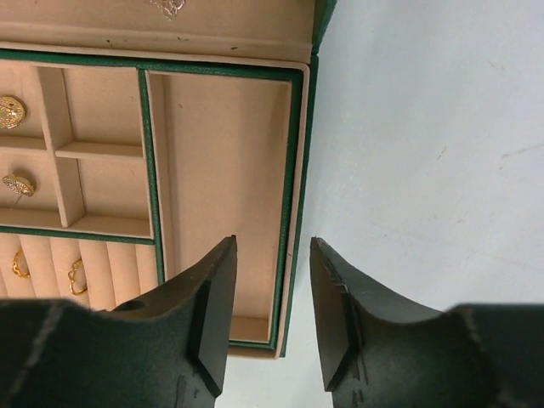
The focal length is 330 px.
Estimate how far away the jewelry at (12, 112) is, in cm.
16.5
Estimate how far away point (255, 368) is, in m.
0.288
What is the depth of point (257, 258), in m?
0.187
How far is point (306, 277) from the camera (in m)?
0.247
